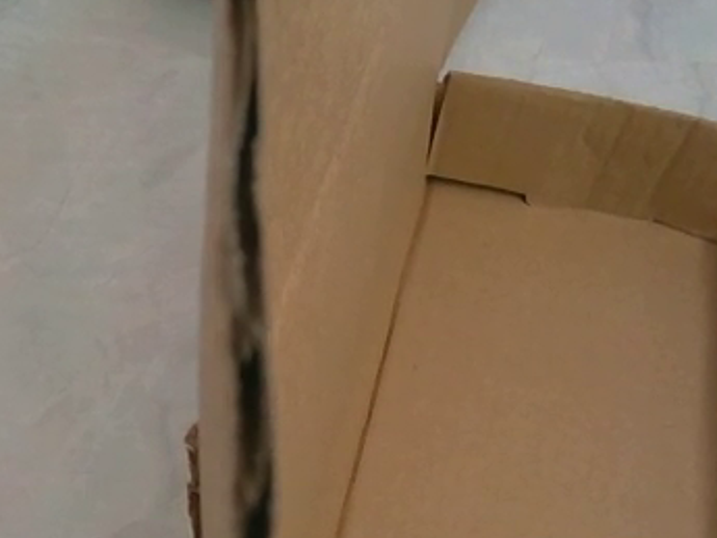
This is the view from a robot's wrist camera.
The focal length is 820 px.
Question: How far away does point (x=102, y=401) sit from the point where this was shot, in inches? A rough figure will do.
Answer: 12 inches.

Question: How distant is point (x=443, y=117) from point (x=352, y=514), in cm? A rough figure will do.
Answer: 18 centimeters.

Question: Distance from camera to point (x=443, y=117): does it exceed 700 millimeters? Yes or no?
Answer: No.

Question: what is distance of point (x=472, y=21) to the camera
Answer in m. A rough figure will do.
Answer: 0.49 meters.

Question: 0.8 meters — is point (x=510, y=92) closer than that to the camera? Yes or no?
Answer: Yes.

